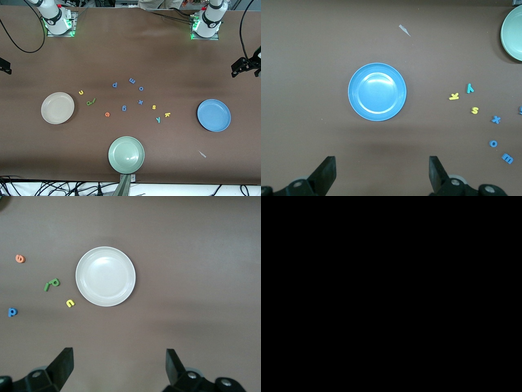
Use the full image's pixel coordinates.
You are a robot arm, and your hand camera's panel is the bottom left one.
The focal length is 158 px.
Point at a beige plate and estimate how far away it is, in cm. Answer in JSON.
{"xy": [105, 276], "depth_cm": 54.2}
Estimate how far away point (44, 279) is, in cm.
54.9
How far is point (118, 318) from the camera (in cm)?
57.7
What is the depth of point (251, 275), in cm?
54.8
